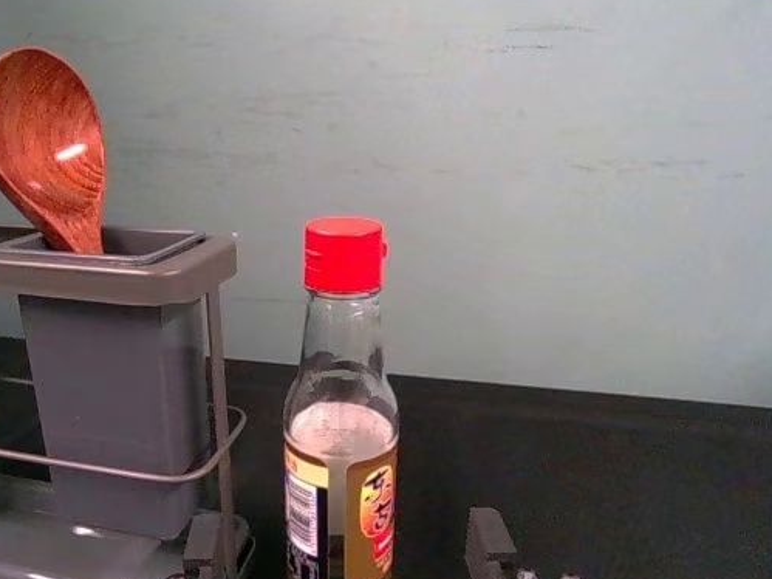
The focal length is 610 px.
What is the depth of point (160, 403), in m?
0.23
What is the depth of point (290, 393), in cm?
23.9
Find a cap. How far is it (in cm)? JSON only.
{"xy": [344, 246], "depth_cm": 20.1}
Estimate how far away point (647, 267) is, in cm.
71.0
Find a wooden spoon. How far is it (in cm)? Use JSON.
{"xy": [34, 112], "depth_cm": 24.2}
